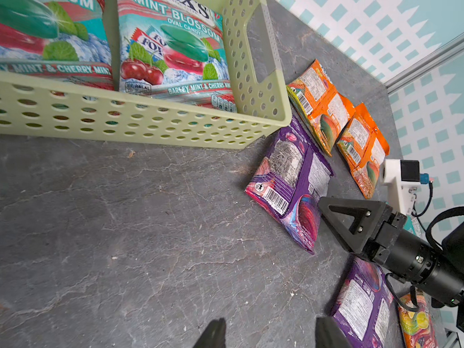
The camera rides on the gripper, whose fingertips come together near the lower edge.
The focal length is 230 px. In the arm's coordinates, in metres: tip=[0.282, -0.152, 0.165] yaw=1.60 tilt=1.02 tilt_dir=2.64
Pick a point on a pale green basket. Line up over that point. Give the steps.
Pale green basket: at (10, 96)
Spot straight below the gripper: (159, 313)
Offset right in the picture ≈ -0.115 m
Offset up in the picture ≈ 0.113 m
Picture right, in the arm's axes = (cos(yaw), sin(yaw)) = (cos(1.60), sin(1.60)) = (-0.029, 1.000)
Picture up, in the arm's axes = (-sin(yaw), cos(yaw)) = (-1.000, -0.029)
Move = offset right * picture right + offset up * picture up = -0.115 * (-0.029, 1.000) + 0.113 * (-1.000, -0.029) = (-0.110, -0.118) m
Target = tip + move = (0.282, -0.152) + (-0.110, -0.118) = (0.172, -0.270) m
Distance to move = sqrt((-0.110)^2 + (-0.118)^2) = 0.161 m
Lined up before the move (within 0.02 m)? 0.161 >= 0.02, so no
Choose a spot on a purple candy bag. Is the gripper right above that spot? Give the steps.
Purple candy bag: at (360, 311)
Spot straight below the gripper: (159, 313)
Offset right in the picture ≈ 0.285 m
Offset up in the picture ≈ -0.009 m
Picture right, in the arm's axes = (cos(yaw), sin(yaw)) = (cos(1.60), sin(1.60)) = (-0.029, 1.000)
Picture up, in the arm's axes = (-sin(yaw), cos(yaw)) = (-1.000, -0.029)
Move = offset right * picture right + offset up * picture up = 0.285 * (-0.029, 1.000) + (-0.009) * (-1.000, -0.029) = (0.001, 0.285) m
Target = tip + move = (0.282, -0.152) + (0.001, 0.285) = (0.283, 0.133) m
Distance to move = sqrt(0.001^2 + 0.285^2) = 0.285 m
Lined up (within 0.02 m)? 0.285 >= 0.02, so no
